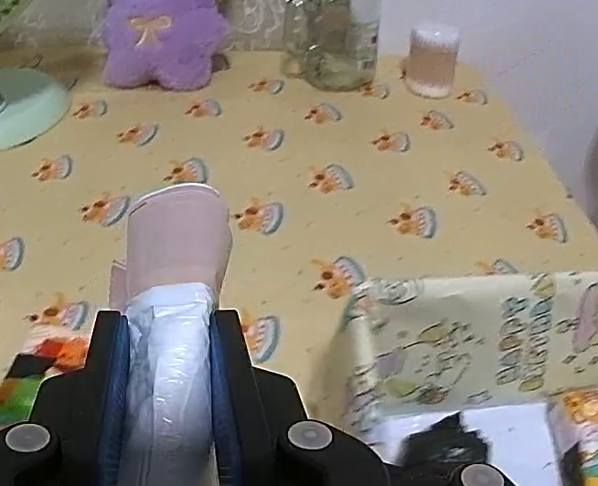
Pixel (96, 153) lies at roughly 46 cm from the camera.
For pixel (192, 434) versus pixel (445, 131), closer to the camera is pixel (192, 434).
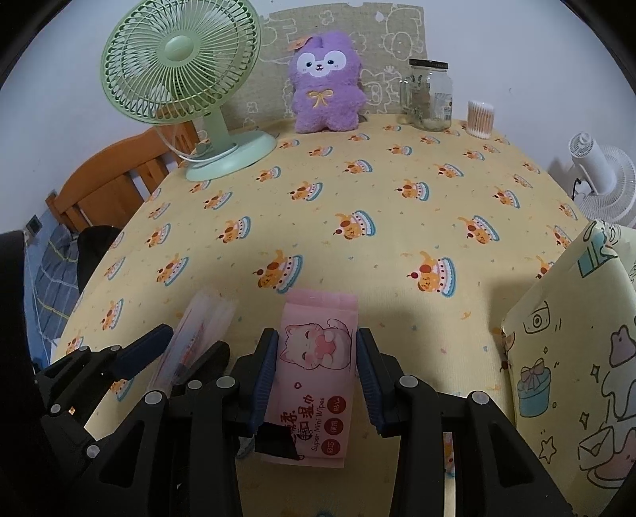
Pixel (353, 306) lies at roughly 13 cm from the camera.
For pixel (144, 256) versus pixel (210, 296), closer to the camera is pixel (210, 296).
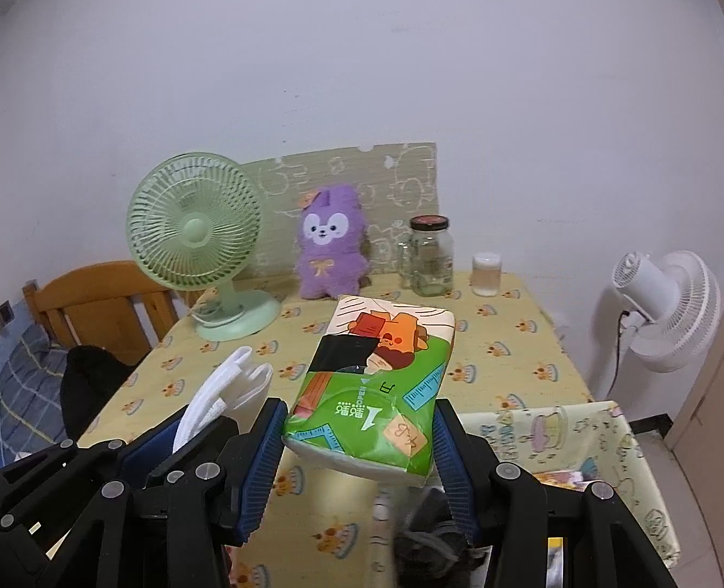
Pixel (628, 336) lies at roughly 56 cm from the camera.
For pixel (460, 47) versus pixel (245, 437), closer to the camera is pixel (245, 437).
